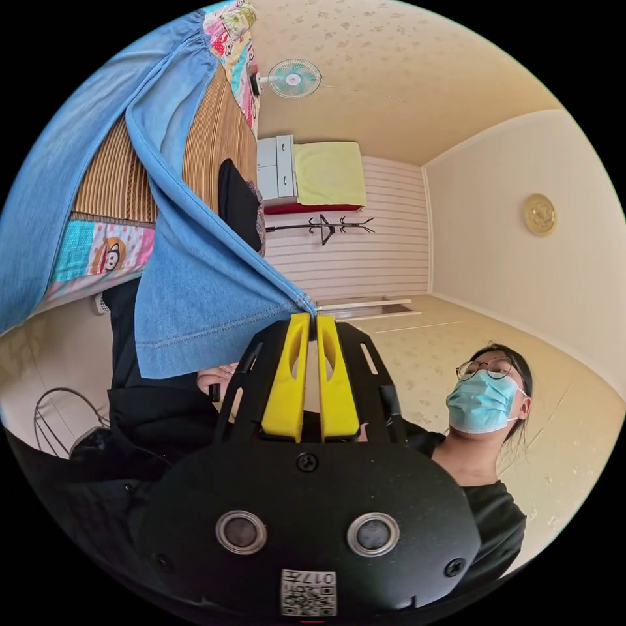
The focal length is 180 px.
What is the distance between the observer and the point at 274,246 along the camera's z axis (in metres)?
2.459

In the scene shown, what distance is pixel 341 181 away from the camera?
189.7 centimetres

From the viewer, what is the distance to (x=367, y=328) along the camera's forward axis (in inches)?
75.69

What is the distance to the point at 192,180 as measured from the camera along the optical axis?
14.37 inches

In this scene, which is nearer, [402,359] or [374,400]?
[374,400]

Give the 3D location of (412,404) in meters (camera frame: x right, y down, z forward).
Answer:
(0.532, 0.462, 0.875)

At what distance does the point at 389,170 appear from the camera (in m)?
2.117

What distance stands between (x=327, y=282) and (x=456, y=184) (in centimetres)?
247.4

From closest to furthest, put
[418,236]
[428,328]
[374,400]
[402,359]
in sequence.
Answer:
[374,400] < [402,359] < [428,328] < [418,236]

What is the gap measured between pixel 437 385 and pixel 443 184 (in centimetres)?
290.5

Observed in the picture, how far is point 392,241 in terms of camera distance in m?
2.490

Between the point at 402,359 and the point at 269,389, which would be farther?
the point at 402,359

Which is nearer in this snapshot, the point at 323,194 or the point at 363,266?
the point at 323,194

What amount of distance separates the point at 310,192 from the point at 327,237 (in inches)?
25.08

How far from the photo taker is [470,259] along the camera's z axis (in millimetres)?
1904

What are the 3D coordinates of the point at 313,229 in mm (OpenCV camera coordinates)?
(-34, -1242, 2366)

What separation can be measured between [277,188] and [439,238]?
8.199 feet

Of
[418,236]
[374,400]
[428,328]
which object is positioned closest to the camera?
[374,400]

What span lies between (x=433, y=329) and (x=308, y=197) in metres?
2.078

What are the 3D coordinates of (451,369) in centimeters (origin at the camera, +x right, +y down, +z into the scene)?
(98.0, 35.3, 109.5)

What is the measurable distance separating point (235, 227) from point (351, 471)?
79.1 centimetres

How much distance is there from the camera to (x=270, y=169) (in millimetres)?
1706

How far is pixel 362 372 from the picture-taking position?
0.083 metres
